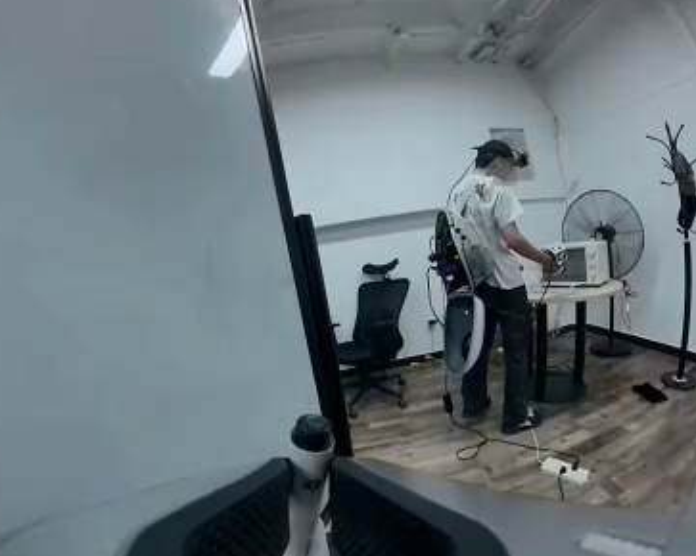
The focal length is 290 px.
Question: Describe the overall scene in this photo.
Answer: A person in a white shirt, dark pants and a cap stands at a small table in a white-walled room with a wood-look floor. A white appliance that looks like a microwave or oven is on the table, with a large fan behind it, a black office chair to the left and a black coat rack to the right. A large pale panel fills the left side of the view, and part of a dark gripper shows at the bottom.

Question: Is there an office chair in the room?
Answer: Yes, there is a black office chair.

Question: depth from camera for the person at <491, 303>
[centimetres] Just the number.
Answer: 162

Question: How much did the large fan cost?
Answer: The photo can't tell me that.

